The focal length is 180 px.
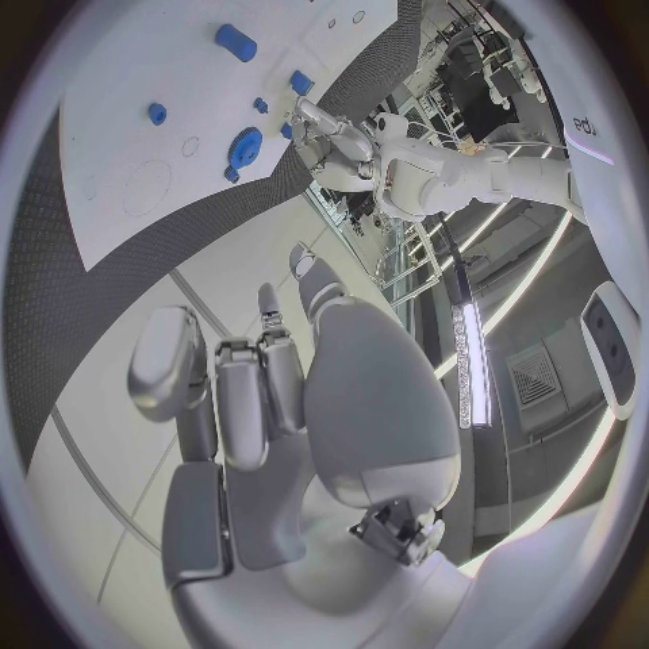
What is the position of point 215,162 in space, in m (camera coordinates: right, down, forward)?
(-0.153, -0.191, 0.204)

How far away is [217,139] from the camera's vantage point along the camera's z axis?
0.17 metres

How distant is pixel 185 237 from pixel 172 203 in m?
0.10

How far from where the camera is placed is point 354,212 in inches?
71.21

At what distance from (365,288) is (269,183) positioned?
1.15 meters

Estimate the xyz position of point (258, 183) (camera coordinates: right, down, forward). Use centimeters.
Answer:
(-14.5, -27.2, 37.6)

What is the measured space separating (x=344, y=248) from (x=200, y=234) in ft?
4.01

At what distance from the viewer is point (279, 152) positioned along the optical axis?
328 millimetres

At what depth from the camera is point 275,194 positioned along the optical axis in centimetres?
51.7

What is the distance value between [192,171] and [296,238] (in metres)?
1.14

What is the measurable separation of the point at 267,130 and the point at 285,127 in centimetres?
4.3

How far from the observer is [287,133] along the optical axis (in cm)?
26.2

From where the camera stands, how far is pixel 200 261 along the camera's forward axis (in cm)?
79.6

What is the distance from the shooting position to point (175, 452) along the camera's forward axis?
31.84 inches

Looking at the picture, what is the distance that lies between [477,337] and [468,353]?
6.0 cm

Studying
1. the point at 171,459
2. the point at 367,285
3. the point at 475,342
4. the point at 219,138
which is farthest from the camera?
the point at 367,285

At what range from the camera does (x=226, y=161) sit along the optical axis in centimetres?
22.1

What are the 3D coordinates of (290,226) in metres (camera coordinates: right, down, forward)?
(-0.214, -0.574, 1.254)

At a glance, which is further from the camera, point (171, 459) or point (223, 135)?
point (171, 459)

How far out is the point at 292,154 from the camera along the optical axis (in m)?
0.38

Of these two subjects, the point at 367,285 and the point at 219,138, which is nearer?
the point at 219,138

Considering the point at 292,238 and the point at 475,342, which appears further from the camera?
the point at 292,238

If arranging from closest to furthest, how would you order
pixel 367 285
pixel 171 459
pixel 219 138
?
1. pixel 219 138
2. pixel 171 459
3. pixel 367 285
